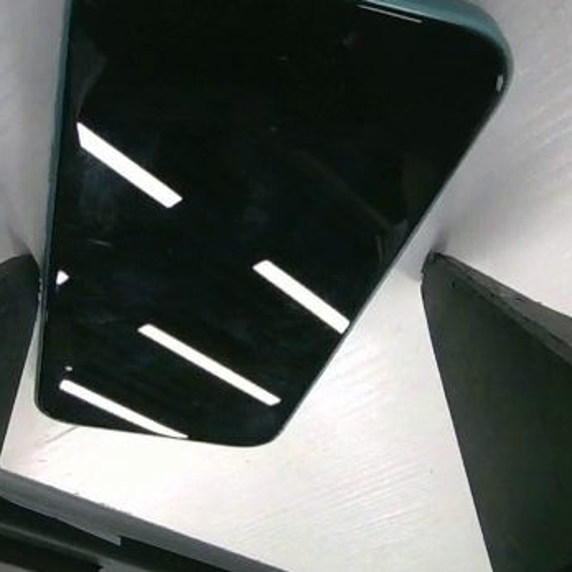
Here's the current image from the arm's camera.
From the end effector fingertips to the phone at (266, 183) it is 0.04 metres.
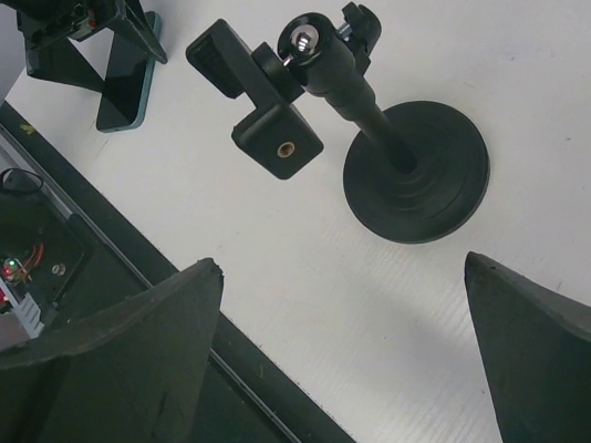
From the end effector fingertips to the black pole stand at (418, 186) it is 0.17 metres.
